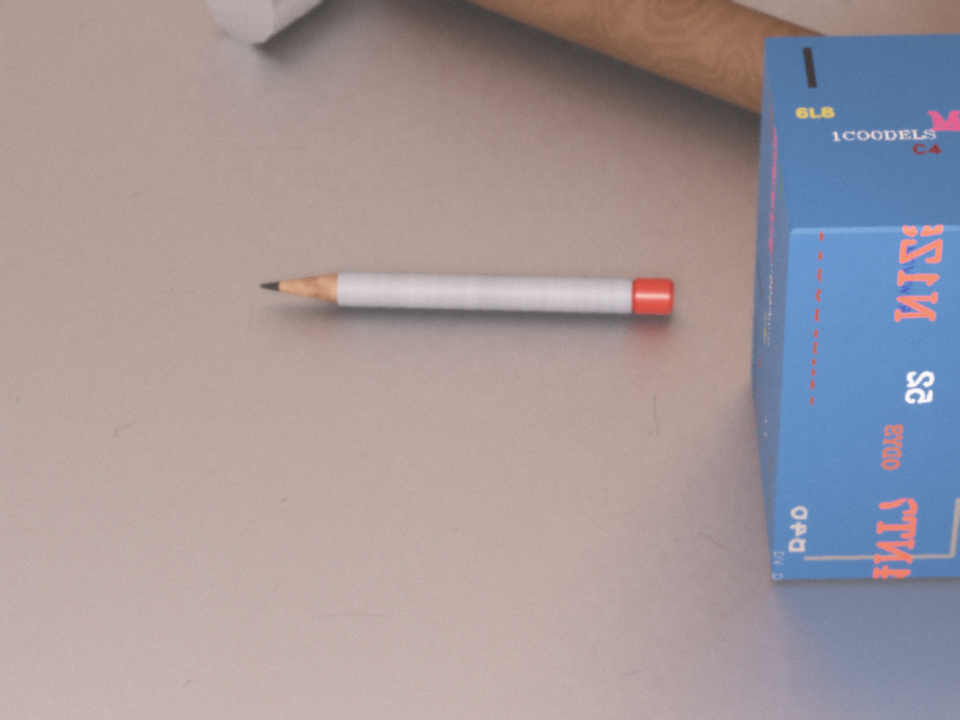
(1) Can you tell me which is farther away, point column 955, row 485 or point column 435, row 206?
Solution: point column 435, row 206
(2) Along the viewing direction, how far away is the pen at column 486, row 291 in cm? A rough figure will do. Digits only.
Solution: 67
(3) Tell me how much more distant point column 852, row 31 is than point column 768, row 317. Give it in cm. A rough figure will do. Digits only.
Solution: 17
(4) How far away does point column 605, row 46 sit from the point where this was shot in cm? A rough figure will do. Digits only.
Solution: 75
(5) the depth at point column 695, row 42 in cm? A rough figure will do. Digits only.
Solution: 73
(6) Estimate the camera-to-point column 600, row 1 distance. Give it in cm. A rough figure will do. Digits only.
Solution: 74
